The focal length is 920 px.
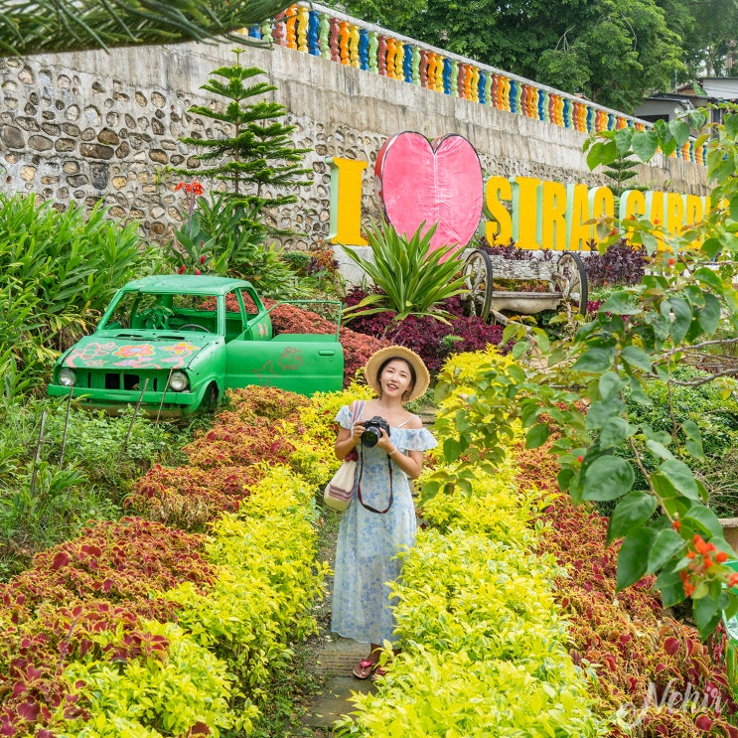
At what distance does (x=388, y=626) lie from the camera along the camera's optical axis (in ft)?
14.3

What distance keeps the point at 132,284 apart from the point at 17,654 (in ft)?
16.2

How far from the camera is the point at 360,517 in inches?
176

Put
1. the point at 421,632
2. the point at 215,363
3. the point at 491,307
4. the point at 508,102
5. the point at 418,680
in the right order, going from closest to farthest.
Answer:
the point at 418,680 < the point at 421,632 < the point at 215,363 < the point at 491,307 < the point at 508,102

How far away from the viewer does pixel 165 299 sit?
316 inches

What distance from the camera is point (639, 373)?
244 centimetres

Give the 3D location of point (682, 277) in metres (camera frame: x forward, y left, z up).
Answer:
(2.53, -0.86, 0.25)

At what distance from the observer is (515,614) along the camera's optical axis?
3.62 metres

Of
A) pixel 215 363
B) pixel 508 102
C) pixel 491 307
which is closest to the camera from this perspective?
pixel 215 363

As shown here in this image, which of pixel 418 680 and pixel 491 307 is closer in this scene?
pixel 418 680

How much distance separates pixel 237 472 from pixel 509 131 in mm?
13727

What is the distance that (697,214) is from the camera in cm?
2358

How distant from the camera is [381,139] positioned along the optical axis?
14.5 meters

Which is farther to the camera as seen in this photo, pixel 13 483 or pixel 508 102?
pixel 508 102

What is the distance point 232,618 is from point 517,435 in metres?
4.42

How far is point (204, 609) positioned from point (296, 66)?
10.6m

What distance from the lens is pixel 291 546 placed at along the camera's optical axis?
4508mm

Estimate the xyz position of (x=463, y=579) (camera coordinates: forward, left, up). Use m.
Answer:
(3.95, -0.40, -0.90)

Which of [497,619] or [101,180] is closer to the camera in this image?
[497,619]

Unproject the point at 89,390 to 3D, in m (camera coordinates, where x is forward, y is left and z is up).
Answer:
(6.63, 2.00, -0.16)

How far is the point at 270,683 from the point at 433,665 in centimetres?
140

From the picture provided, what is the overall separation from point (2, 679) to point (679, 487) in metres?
2.25

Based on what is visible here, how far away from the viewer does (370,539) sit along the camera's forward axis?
176 inches
